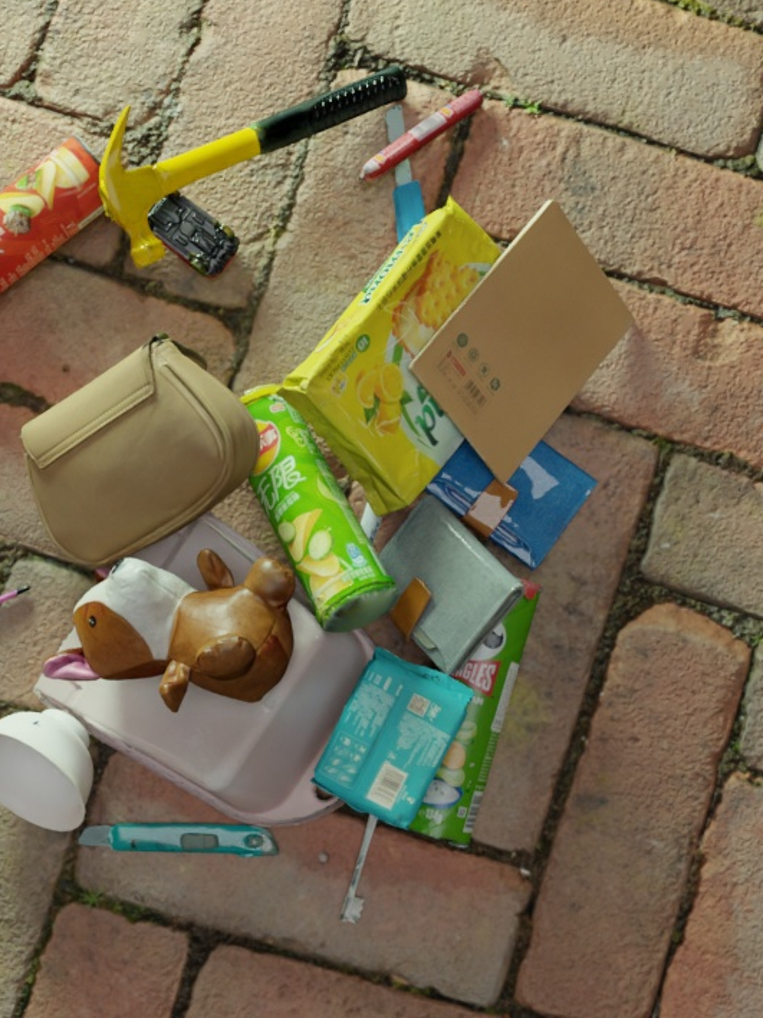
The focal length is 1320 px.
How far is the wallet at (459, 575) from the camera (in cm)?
112.6
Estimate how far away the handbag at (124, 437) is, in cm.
111.7
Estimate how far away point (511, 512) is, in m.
1.158
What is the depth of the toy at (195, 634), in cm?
106.5
